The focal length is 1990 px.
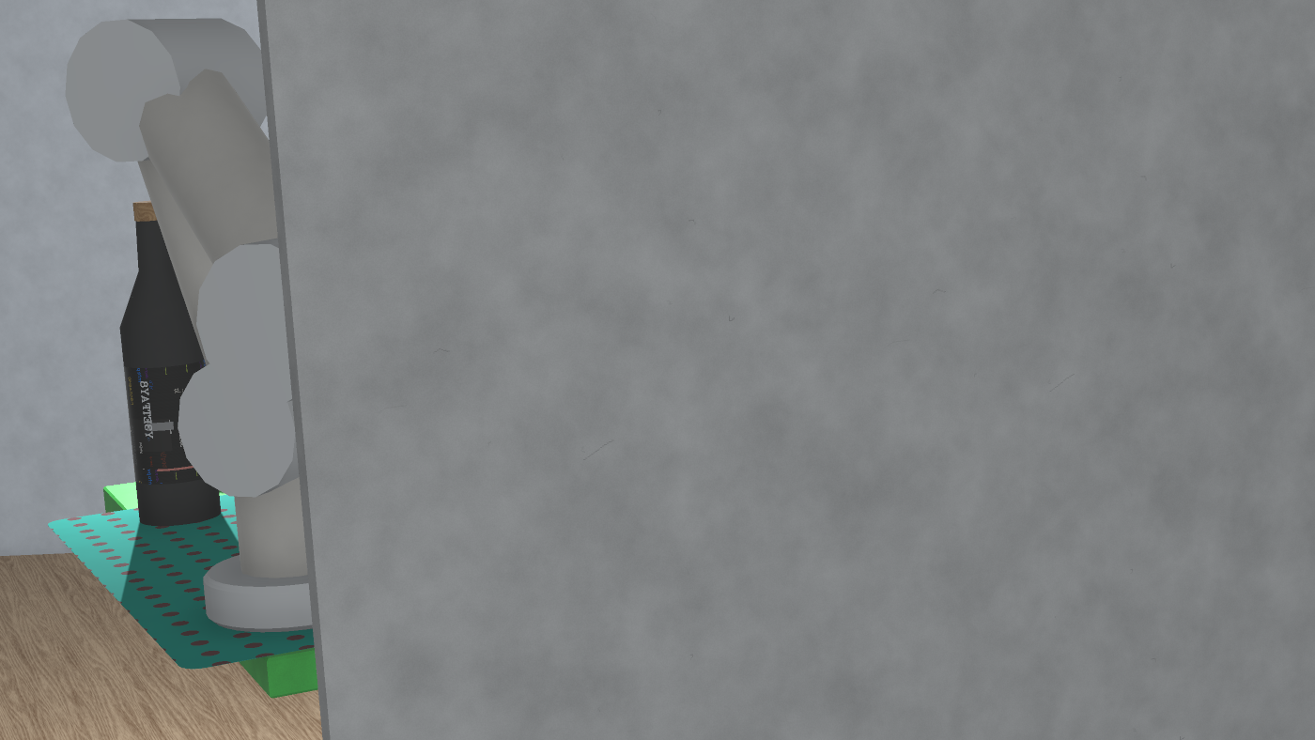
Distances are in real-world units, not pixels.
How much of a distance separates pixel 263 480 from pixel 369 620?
0.928 feet

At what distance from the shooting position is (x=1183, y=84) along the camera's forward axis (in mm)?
1425

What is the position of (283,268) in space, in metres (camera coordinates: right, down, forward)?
(-0.223, -0.061, 1.184)

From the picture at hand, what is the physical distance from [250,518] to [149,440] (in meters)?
0.39

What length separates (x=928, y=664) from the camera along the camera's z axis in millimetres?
1394

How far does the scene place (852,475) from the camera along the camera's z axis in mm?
1350

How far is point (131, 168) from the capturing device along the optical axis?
14.831 ft

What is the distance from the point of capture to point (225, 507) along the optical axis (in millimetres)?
1925

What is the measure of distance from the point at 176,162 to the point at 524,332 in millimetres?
335

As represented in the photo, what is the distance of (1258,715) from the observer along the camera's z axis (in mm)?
1525

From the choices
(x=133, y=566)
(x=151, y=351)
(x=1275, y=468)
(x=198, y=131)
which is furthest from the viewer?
(x=151, y=351)

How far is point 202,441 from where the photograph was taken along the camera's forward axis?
1.48m

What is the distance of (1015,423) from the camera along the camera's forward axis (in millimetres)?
1400

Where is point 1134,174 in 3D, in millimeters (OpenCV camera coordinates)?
(340, -140, 1417)

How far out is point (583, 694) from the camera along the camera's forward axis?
1.28m

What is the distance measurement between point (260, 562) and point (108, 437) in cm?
327.3

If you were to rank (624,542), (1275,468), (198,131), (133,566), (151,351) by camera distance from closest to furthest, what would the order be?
(624,542) < (198,131) < (1275,468) < (133,566) < (151,351)

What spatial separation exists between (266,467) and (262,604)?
0.10m

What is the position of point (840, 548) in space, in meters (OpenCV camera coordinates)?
(0.124, 0.122, 1.352)

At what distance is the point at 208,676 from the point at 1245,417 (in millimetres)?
2550

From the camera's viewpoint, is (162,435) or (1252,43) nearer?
(1252,43)

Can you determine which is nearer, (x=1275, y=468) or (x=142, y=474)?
(x=1275, y=468)
